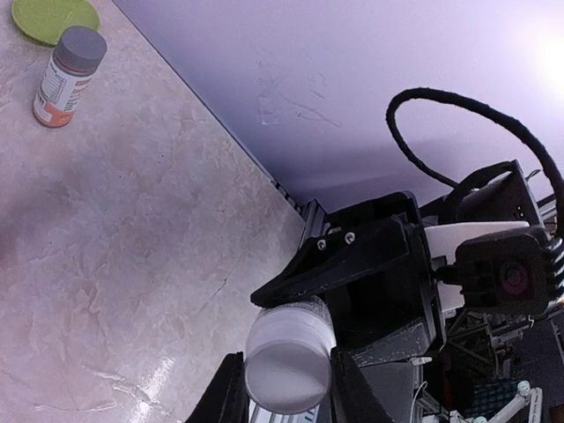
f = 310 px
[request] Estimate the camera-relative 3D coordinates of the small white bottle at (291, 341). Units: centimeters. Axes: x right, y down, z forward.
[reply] (0.2, 3.8, 8.7)
